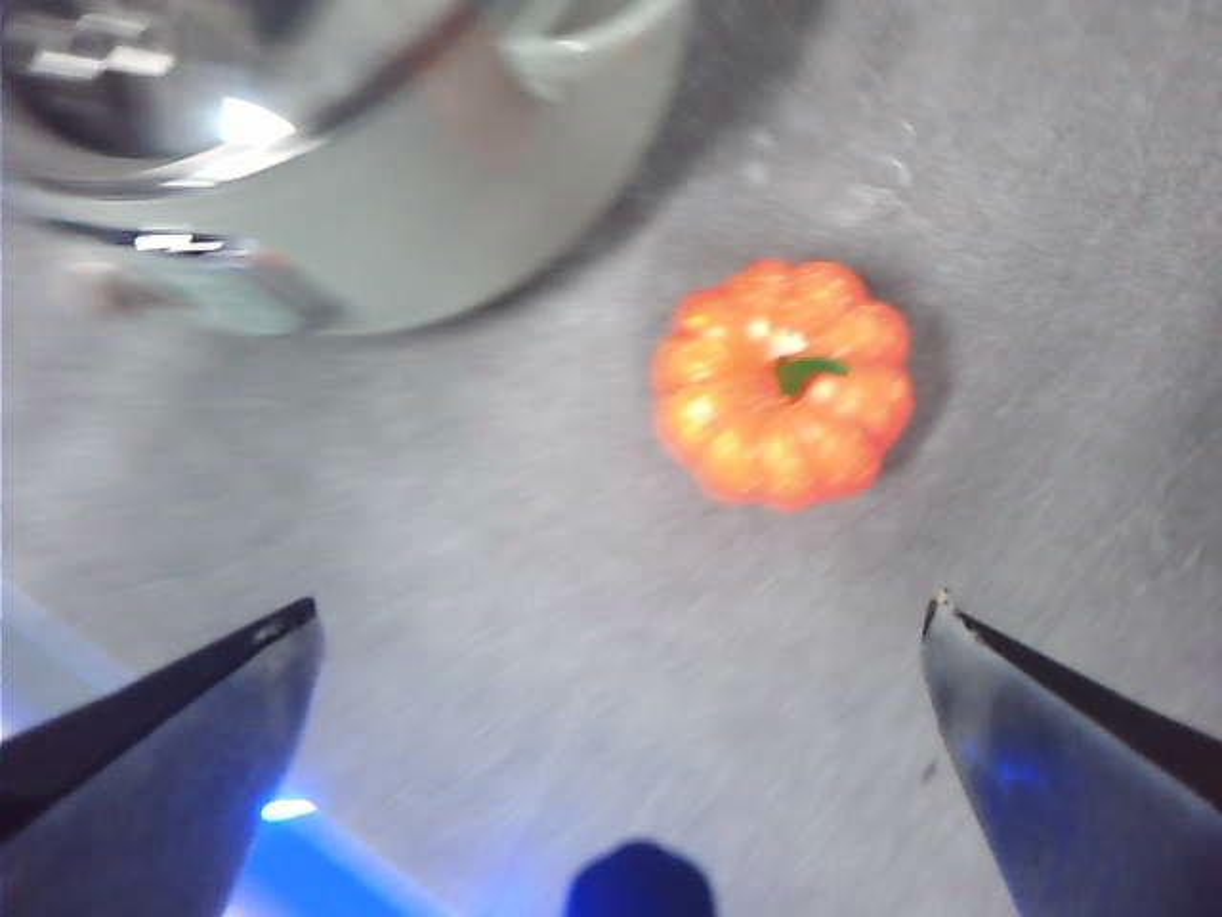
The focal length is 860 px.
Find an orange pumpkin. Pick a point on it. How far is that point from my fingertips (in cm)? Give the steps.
Where the fingertips would meet: pixel (625, 621), depth ~ 13.4 cm
Orange pumpkin: pixel (783, 386), depth ~ 25.9 cm
Forward = object depth - fingertip depth = 25.9 - 13.4 = 12.5 cm
Right of the fingertips ~ 4.8 cm
Down from the fingertips ~ -4.7 cm
Straight-line distance = sqrt(forward**2 + right**2 + down**2) = sqrt(12.5**2 + 4.8**2 + (-4.7)**2) = 14.2 cm
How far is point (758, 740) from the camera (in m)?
0.294
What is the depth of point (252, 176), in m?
0.222
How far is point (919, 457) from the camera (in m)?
0.298
